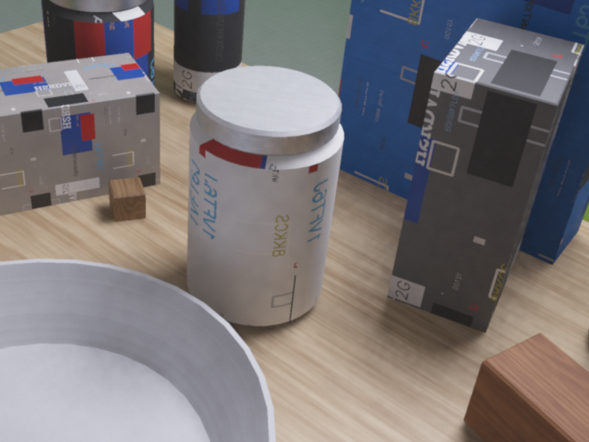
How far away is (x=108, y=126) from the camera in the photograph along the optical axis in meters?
0.568

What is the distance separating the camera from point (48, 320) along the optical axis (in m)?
0.468

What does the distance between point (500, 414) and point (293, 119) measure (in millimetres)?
190

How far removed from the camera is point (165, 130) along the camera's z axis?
68.3cm

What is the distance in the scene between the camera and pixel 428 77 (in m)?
0.572

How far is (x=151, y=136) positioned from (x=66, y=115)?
0.065 metres

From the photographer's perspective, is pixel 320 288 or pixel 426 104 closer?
pixel 320 288

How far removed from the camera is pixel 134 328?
46.5 cm

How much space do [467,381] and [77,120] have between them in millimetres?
308

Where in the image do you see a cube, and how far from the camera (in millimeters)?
[127,199], 566 millimeters

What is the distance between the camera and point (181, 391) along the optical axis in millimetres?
449

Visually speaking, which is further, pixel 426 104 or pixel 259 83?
pixel 426 104

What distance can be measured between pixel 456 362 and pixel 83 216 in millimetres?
276

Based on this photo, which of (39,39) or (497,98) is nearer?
(497,98)

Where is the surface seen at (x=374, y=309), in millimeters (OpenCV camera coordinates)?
(51, 57, 525)

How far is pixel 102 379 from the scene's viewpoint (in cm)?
45.1

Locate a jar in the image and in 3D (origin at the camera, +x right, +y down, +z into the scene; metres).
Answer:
(261, 192), at (-0.018, -0.015, 0.437)

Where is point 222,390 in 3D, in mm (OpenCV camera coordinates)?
(-38, 89, 428)

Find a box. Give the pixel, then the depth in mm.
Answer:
(479, 168), 458 mm

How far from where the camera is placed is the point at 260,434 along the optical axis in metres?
0.387
